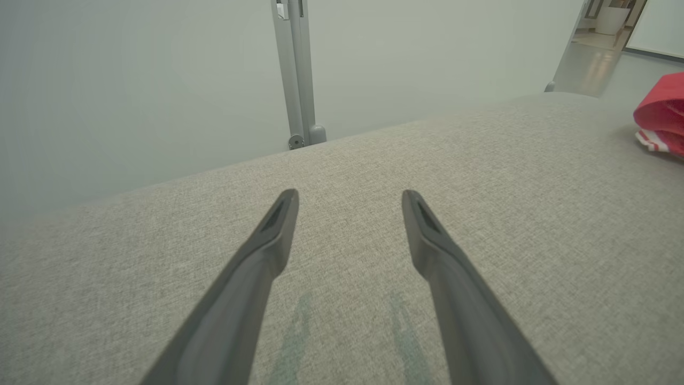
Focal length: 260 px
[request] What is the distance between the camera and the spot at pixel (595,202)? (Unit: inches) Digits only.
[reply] 7.8
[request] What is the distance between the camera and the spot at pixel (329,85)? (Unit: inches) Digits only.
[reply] 23.3
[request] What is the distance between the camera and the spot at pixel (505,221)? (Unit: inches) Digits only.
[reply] 7.2
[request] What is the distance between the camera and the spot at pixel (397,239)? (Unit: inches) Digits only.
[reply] 6.7
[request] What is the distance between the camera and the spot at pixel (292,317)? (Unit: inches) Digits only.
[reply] 5.2
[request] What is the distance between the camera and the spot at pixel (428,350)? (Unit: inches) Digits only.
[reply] 4.6
